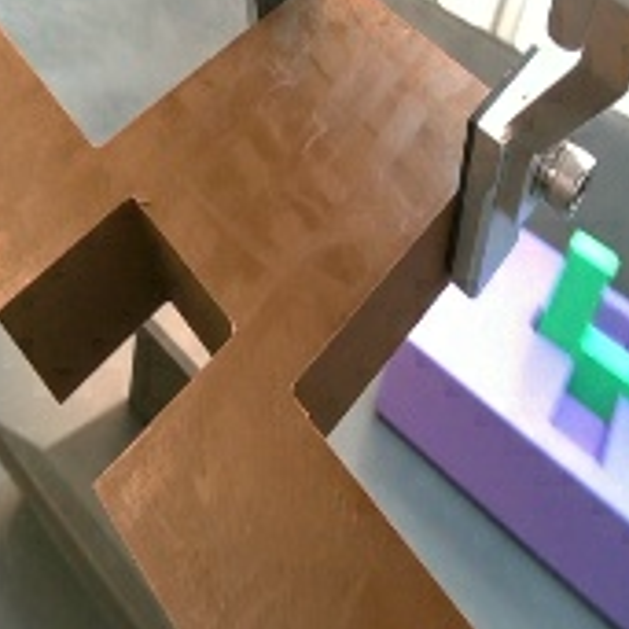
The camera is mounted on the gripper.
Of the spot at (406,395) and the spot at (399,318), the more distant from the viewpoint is the spot at (406,395).
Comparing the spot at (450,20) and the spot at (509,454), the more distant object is the spot at (450,20).
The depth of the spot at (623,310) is 47.5 cm.
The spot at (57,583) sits 25.9 cm from the camera.
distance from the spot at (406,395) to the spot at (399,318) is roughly 24.5 cm
